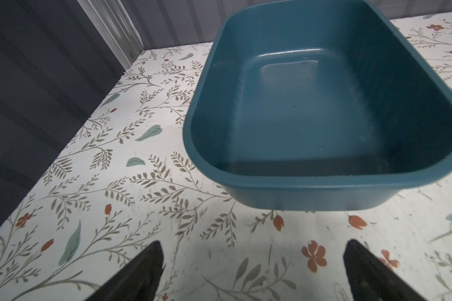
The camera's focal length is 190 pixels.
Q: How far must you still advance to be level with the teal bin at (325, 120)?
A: around 11.8 cm
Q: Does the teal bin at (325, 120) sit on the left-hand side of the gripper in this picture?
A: no
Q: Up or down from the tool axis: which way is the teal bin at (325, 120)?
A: up
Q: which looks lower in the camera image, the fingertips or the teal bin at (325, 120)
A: the fingertips
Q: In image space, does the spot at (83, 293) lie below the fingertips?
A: yes
